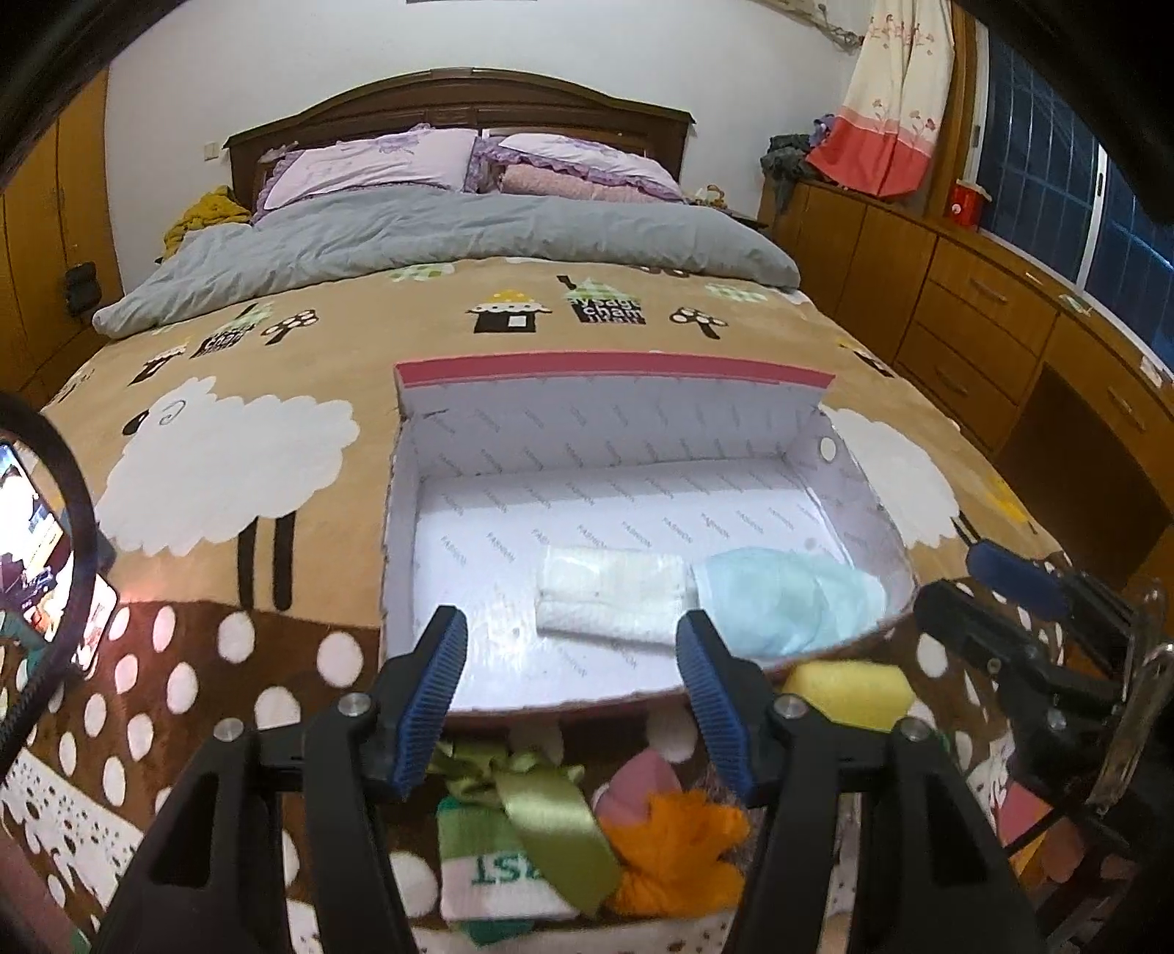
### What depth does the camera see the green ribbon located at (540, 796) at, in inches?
4.8 inches

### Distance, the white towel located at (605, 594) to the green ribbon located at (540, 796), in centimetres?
11.1 centimetres

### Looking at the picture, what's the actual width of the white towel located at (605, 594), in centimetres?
4.6 centimetres

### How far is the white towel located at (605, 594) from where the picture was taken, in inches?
8.6 inches

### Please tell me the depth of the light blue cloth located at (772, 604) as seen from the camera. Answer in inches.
8.3 inches

